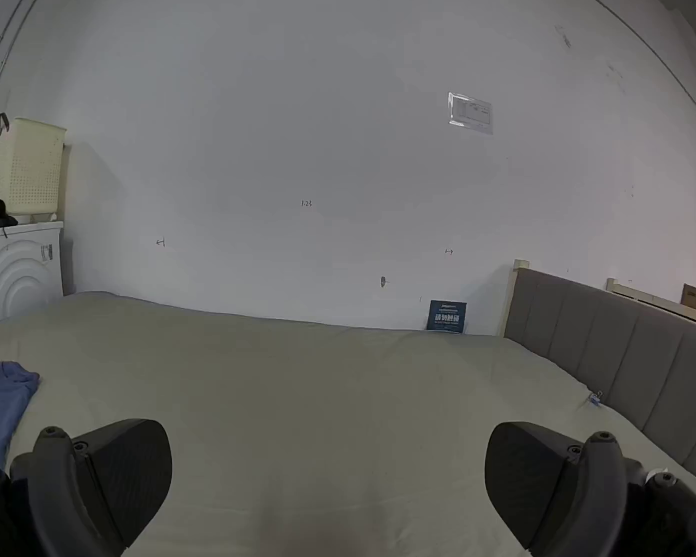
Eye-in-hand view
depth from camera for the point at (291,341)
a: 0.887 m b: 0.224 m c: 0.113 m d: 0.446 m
a
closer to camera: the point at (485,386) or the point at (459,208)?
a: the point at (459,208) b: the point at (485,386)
b
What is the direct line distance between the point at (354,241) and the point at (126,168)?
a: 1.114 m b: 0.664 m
a
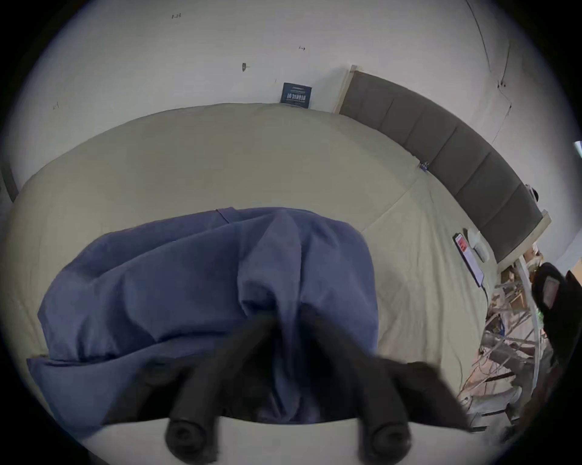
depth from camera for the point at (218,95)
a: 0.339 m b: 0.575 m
b
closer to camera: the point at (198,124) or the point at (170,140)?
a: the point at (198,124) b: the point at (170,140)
b
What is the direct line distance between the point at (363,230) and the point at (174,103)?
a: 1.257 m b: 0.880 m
b
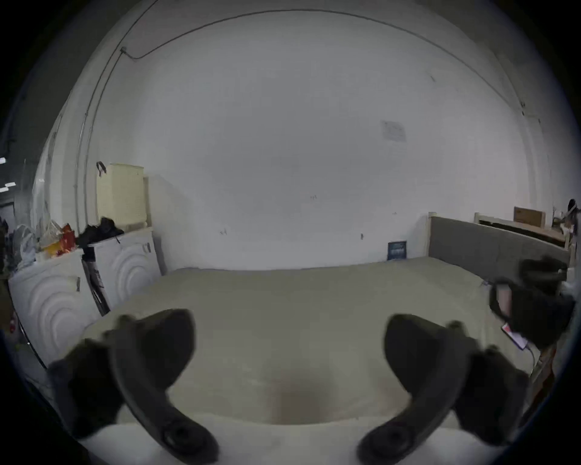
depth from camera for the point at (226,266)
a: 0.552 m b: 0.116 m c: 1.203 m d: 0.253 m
c
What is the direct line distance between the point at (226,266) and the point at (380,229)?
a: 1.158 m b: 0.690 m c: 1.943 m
a
